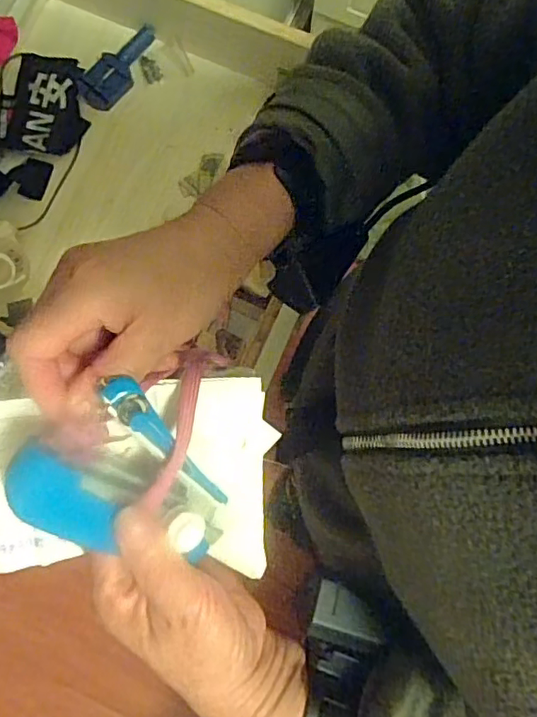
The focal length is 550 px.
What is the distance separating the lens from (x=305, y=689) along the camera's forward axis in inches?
11.81

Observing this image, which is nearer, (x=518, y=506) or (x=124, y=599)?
(x=518, y=506)

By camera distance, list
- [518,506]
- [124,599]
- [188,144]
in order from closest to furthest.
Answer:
[518,506] < [124,599] < [188,144]

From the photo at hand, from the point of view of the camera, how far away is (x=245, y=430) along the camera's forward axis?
0.289 m

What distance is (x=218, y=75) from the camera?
632mm

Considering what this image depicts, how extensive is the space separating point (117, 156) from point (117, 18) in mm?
175

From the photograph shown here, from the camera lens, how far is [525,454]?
7.90 inches

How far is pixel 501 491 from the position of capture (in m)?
0.208

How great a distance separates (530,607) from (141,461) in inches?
6.57

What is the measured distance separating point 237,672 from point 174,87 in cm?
60.9

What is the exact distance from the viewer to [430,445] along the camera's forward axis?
0.745 feet

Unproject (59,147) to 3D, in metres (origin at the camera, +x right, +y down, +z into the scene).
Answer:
(-0.244, -0.250, 0.611)

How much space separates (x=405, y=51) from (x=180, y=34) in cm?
42.0

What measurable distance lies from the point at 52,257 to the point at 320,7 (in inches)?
35.35

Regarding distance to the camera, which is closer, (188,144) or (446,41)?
(446,41)

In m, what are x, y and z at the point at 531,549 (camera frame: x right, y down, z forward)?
(0.093, 0.066, 0.208)

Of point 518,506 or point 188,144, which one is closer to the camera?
point 518,506

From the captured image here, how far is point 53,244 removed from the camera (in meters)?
0.614

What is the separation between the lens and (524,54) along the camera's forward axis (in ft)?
0.860

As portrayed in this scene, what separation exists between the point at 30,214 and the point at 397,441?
0.537 m

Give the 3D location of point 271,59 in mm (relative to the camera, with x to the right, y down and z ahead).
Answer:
(2, -336, 582)

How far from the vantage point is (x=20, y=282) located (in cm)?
60.4

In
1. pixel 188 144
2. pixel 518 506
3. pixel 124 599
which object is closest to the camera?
pixel 518 506
